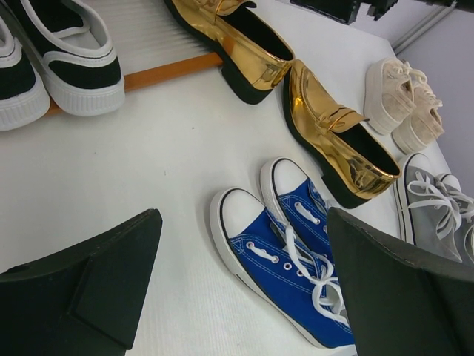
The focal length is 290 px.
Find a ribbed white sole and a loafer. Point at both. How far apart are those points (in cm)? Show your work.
Ribbed white sole: pixel (24, 109), depth ≈ 25.2 cm
Loafer: pixel (359, 168), depth ≈ 45.0 cm
Difference in the image plane ≈ 38.0 cm
Depth difference = 45.0 − 25.2 = 19.8 cm
Straight-line distance = √(difference in the image plane² + depth difference²) = √(38.0² + 19.8²) = 42.8 cm
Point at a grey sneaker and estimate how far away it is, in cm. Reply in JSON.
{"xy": [428, 214], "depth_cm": 53.1}
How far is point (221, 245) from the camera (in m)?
0.35
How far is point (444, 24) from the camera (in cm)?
80.3
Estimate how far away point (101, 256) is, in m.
0.09
